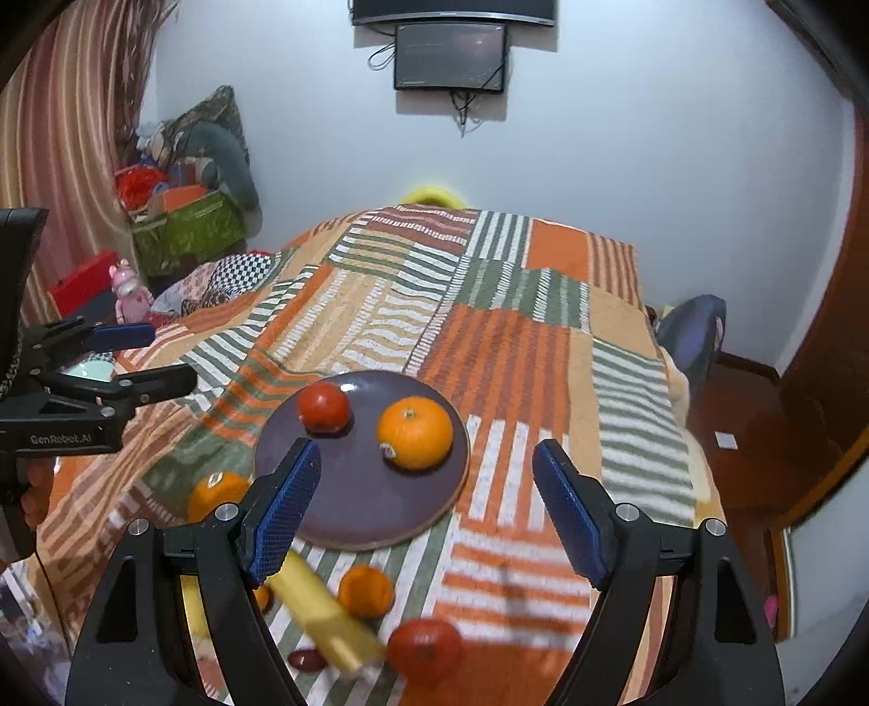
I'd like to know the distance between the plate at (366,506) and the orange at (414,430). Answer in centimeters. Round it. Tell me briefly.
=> Between the plate at (366,506) and the orange at (414,430), the distance is 7 centimeters.
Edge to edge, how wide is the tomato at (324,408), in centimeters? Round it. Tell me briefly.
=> A gripper closing on the tomato at (324,408) needs an opening of about 5 centimeters.
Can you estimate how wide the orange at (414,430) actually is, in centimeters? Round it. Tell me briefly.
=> In reality, the orange at (414,430) is 6 centimeters wide.
